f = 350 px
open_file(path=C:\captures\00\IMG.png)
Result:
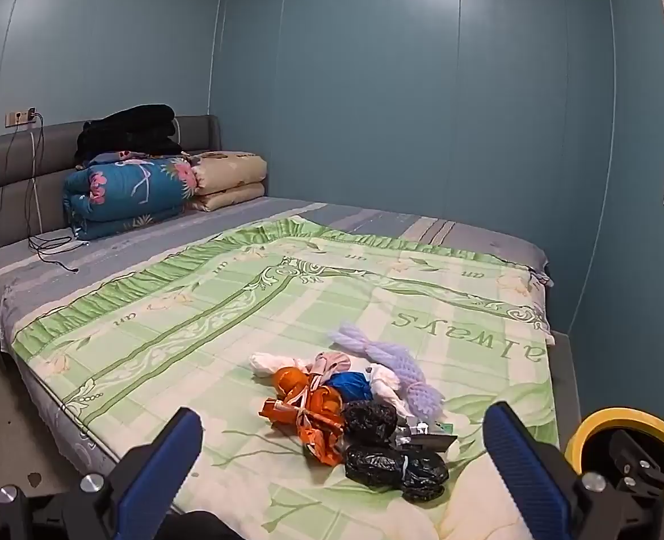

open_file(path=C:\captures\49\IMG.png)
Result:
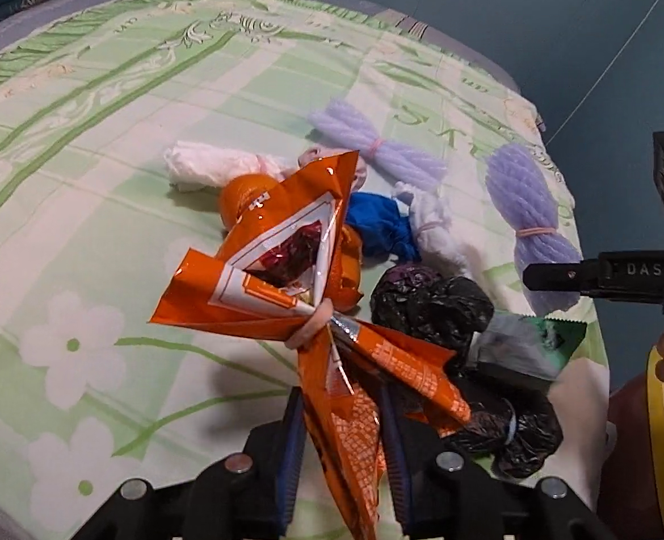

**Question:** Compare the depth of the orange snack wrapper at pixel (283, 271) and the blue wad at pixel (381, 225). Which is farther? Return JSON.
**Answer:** {"value": "blue wad"}

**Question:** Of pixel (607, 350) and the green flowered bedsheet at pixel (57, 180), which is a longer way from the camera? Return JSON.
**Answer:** {"value": "pixel (607, 350)"}

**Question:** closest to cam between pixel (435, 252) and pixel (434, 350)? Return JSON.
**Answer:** {"value": "pixel (434, 350)"}

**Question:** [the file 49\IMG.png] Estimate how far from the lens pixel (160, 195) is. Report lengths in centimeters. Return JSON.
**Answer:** {"value_cm": 25}

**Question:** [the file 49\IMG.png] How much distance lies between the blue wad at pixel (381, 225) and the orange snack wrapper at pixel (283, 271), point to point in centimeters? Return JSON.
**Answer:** {"value_cm": 13}

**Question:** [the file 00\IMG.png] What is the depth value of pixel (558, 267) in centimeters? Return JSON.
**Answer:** {"value_cm": 160}

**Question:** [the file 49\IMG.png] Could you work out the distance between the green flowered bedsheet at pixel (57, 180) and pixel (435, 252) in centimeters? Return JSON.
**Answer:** {"value_cm": 31}

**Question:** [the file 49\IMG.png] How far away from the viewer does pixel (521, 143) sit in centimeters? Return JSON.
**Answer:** {"value_cm": 58}

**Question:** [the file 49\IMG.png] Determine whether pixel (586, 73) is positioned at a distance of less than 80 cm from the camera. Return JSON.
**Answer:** {"value": false}

